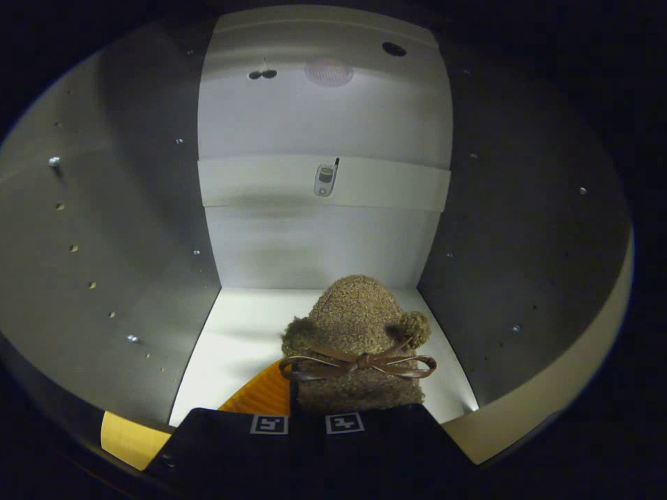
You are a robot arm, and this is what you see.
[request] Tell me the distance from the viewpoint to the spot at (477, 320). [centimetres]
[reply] approx. 22.4 cm
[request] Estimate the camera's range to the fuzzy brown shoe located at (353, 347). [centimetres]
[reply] approx. 11.0 cm
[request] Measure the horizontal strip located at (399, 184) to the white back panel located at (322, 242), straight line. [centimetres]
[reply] approx. 14.3 cm
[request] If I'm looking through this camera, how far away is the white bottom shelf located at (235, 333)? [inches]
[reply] approx. 10.3 in
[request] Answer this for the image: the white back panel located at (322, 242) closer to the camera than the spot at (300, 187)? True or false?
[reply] false
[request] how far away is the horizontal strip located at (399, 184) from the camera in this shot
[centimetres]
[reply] approx. 28.9 cm
